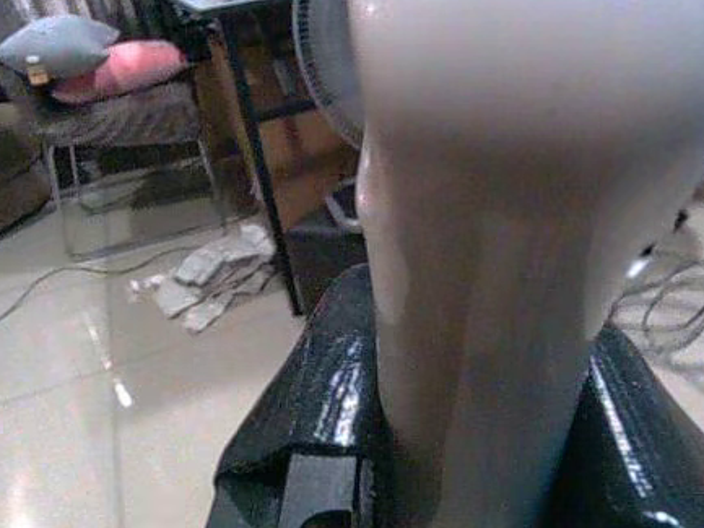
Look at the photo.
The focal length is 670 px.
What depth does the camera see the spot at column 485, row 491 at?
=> 2.5 inches
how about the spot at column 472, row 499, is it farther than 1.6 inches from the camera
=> yes
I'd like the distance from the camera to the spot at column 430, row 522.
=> 2.8 inches
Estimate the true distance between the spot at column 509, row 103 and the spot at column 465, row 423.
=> 1.1 inches
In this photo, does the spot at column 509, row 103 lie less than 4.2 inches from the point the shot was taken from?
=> yes
